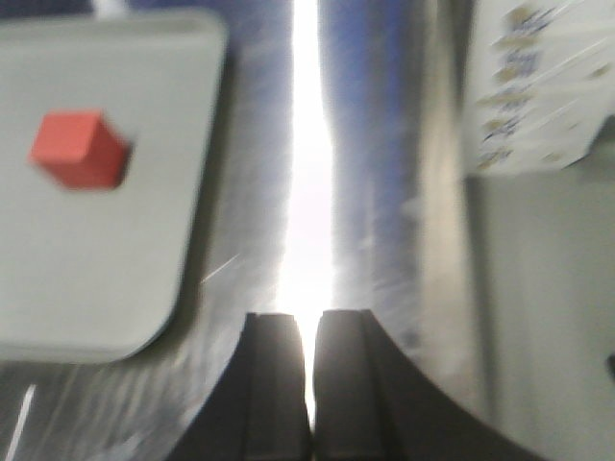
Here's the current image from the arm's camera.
Question: check: width of the red block < 4 cm?
A) Yes
B) No
Answer: B

Question: So how far is the red block from the white labelled box?
A) 84.3 cm
B) 143.6 cm
Answer: A

Question: Tell which is farther away: the white labelled box or the red block.
A) the white labelled box
B) the red block
Answer: A

